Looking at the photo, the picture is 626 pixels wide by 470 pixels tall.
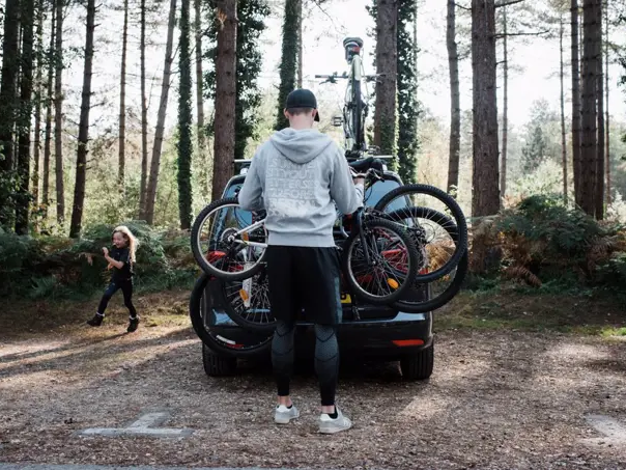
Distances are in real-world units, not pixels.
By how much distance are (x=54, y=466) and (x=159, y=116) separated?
24.3 m

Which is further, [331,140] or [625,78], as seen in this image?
[625,78]

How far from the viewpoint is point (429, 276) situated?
597 cm

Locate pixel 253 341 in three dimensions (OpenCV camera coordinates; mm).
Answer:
(-541, 968, 6520)

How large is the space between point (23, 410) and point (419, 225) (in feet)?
11.9

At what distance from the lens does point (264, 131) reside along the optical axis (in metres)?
34.0

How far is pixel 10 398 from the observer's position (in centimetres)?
645

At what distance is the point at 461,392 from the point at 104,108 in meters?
26.5

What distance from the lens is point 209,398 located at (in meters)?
6.17

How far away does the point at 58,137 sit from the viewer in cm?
2819

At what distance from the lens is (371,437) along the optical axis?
478 centimetres

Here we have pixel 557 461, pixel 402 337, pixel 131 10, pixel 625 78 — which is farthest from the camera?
pixel 131 10

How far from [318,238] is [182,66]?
2709 cm

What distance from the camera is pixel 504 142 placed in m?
37.1

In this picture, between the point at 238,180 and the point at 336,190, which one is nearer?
the point at 336,190

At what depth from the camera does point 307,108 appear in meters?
5.08

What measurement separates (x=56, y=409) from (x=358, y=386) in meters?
2.65

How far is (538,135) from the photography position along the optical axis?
7459 centimetres

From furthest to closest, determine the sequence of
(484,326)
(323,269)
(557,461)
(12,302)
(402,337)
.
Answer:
(12,302)
(484,326)
(402,337)
(323,269)
(557,461)

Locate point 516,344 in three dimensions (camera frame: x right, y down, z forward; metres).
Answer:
(2.60, 1.40, 9.16)

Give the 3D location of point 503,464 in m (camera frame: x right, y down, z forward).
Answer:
(1.10, 1.32, 4.14)

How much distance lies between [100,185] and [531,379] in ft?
105

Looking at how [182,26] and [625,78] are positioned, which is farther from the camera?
[182,26]
